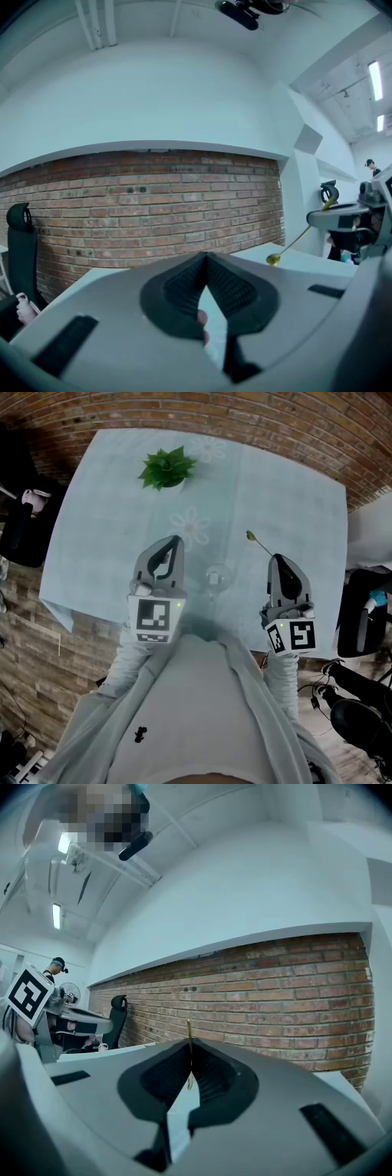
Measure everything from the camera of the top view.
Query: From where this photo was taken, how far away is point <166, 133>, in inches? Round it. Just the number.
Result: 22
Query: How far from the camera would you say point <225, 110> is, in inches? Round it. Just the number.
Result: 26
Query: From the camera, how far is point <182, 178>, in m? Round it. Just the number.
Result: 0.68
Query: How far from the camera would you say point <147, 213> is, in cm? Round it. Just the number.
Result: 62
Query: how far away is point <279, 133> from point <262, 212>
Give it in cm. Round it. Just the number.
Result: 69
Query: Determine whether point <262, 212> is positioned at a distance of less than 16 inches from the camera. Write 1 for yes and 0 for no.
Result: 0
